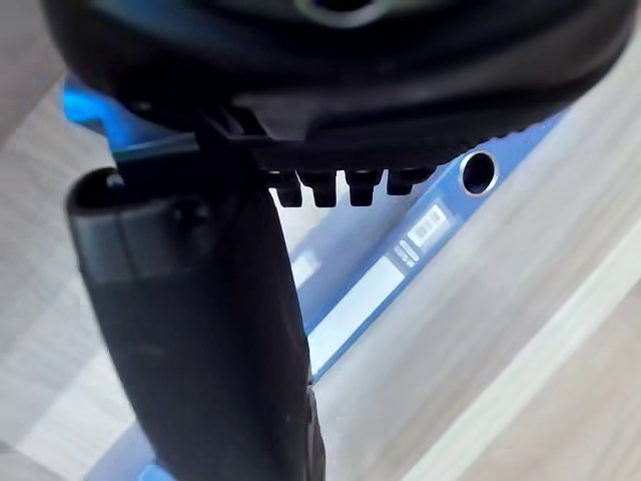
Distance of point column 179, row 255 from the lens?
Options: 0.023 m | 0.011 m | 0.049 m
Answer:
0.049 m
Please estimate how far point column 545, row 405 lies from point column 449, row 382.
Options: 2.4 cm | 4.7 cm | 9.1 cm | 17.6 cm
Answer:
9.1 cm
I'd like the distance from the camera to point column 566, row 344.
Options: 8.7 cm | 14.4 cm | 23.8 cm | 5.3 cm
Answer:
23.8 cm
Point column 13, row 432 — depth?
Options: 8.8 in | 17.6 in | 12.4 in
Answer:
8.8 in
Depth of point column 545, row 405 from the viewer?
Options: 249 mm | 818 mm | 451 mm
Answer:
249 mm
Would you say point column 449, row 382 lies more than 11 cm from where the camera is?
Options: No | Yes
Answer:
Yes
